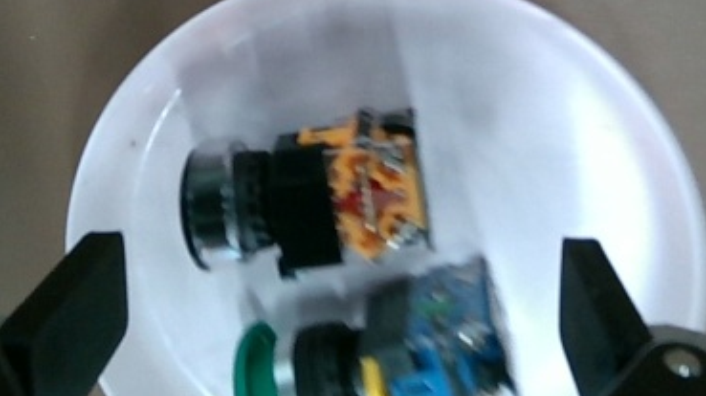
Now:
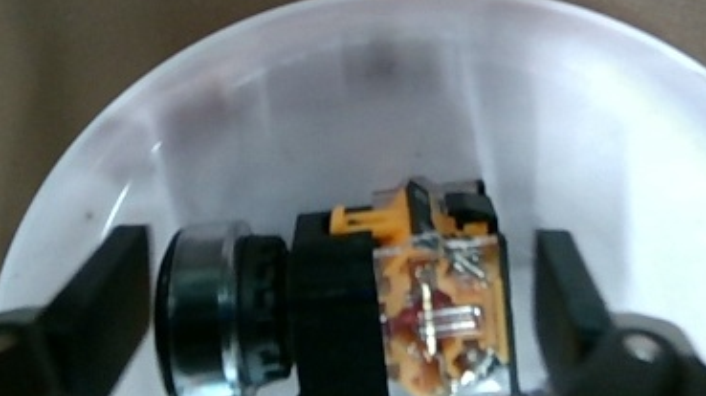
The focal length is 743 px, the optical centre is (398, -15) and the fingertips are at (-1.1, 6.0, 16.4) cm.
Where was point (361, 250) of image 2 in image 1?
[317, 153]
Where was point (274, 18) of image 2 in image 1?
out of view
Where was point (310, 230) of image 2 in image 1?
[285, 143]
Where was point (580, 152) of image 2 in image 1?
[482, 85]
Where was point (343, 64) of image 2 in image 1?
[309, 26]
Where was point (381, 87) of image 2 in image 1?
[337, 41]
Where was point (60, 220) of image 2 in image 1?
[111, 149]
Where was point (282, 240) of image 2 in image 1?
[265, 151]
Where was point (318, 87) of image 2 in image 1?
[291, 43]
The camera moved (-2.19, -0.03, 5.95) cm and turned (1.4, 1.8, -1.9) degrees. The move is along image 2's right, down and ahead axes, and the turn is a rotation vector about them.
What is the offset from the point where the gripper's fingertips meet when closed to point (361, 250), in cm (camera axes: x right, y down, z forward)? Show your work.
Same point in image 1: (317, 153)
Lens distortion: small
With the camera's turn undone = (317, 153) rotated by (-1.4, -1.8, 1.9) degrees = (287, 170)
Parallax in y = 170 − 250 = -80 px
Pixels from centre = 170 − (-15) = 185 px
Depth = (focal length × move down − pixels from centre × move ahead) ÷ parallax = (743 × (-0.03) − 185 × 5.95) ÷ (-80) = (-22.29 − 1100.75) ÷ (-80) = -1123.04 ÷ (-80) = 14.0 cm
Right of the camera = (x − centre x) × depth ÷ focal length = (361 − 398) × 14.0 ÷ 743 = -0.7 cm
Down from the camera = (y − centre y) × depth ÷ focal length = (250 − (-15)) × 14.0 ÷ 743 = 5.0 cm
Offset = (right, down, depth) − fingertips = (-0.7, 5.0, 14.0) − (-1.1, 6.0, 16.4) = (0.4, -1.0, -2.4) cm
Is that point where the fingertips would close? maybe
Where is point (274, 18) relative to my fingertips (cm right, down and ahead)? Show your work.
Same point in image 1: out of view, so can't triangulate
Depth by eye ≈ 14.8 cm
Right of the camera = (x − centre x) × depth ÷ focal length = (274 − 398) × 14.8 ÷ 743 = -2.5 cm
Down from the camera = (y − centre y) × depth ÷ focal length = (18 − (-15)) × 14.8 ÷ 743 = 0.7 cm
Offset = (right, down, depth) − fingertips = (-2.5, 0.7, 14.8) − (-1.1, 6.0, 16.4) = (-1.4, -5.3, -1.6) cm
Is that point where the fingertips would close? no
